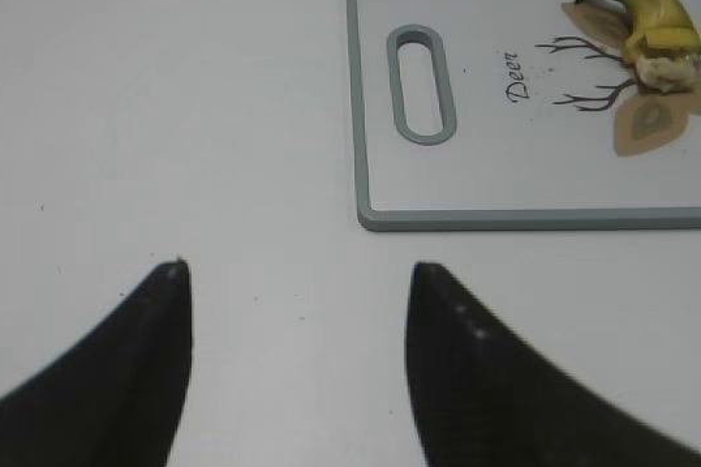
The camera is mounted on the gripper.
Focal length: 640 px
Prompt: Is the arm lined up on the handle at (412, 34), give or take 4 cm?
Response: No.

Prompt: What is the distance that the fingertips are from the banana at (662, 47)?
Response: I estimate 0.391 m.

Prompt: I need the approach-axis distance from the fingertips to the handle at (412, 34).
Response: That'd be 0.370 m.

